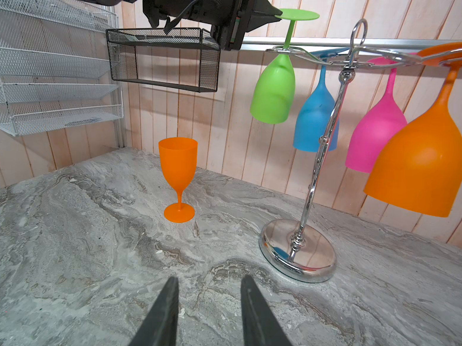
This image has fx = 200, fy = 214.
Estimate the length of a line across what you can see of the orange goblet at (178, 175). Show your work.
Physical span ≈ 18.5 cm
Opposite edges: (178, 137), (178, 222)
Apparent span = 222 - 137 = 85 px
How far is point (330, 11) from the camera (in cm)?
46.9
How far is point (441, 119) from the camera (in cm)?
22.7
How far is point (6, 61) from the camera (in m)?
0.44
